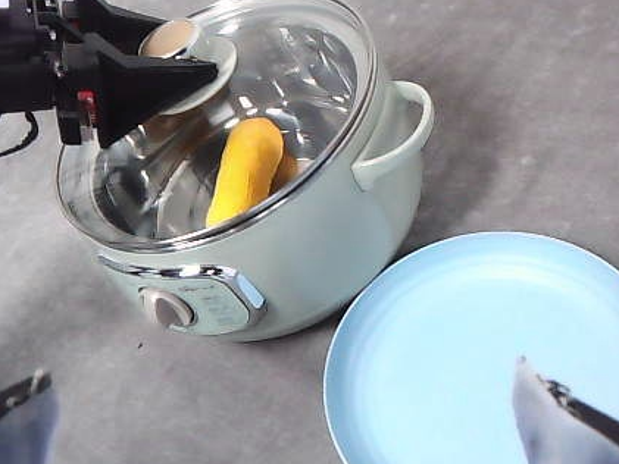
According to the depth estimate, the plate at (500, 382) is 406 millimeters from the camera.
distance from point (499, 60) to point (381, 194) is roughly 230 millimeters
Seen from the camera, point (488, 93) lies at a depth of 564 millimeters.
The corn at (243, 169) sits 489 millimeters from the camera.
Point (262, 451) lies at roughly 442 millimeters from the camera.
